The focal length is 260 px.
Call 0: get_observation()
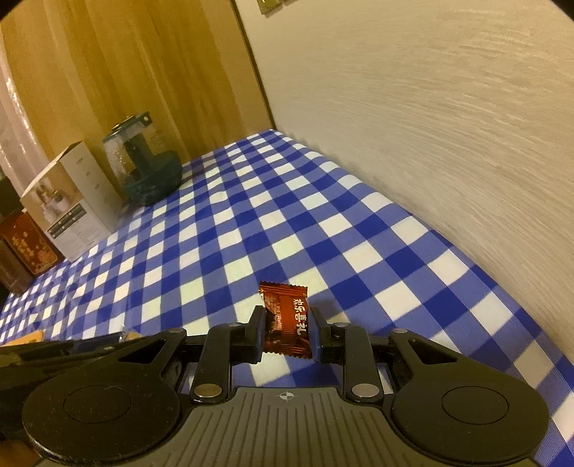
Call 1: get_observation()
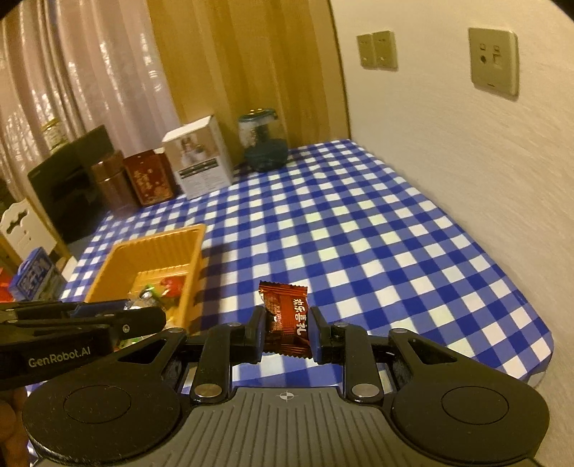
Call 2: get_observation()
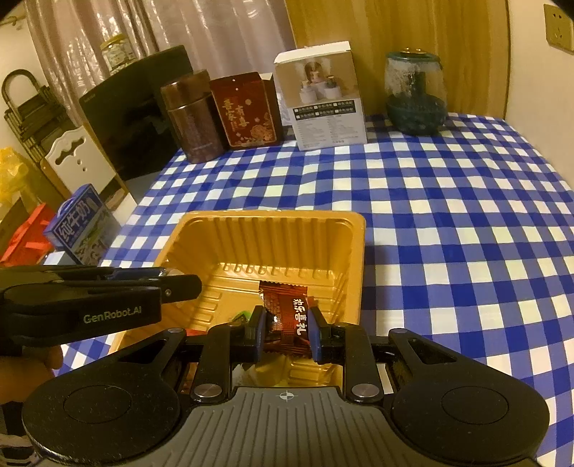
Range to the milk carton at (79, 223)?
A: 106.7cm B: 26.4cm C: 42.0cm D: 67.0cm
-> D
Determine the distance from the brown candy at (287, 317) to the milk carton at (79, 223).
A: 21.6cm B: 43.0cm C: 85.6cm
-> C
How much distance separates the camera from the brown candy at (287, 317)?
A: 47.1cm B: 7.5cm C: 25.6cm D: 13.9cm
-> D
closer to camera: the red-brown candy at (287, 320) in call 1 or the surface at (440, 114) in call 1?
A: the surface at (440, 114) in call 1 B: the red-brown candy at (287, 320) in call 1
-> B
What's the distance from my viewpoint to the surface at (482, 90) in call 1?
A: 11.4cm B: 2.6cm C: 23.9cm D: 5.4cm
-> C
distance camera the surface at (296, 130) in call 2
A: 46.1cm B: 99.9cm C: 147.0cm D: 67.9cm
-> A
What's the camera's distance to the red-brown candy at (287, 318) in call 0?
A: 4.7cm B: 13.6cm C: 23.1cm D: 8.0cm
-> B
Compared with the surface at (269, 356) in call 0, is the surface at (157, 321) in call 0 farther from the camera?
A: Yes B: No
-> A
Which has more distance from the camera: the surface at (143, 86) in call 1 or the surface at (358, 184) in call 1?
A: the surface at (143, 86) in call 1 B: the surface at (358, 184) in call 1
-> A
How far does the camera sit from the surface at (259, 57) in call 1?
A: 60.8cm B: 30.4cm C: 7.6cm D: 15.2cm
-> A
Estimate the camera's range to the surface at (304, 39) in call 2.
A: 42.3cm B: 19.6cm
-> A
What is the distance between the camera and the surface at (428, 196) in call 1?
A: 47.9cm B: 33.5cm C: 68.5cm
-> A
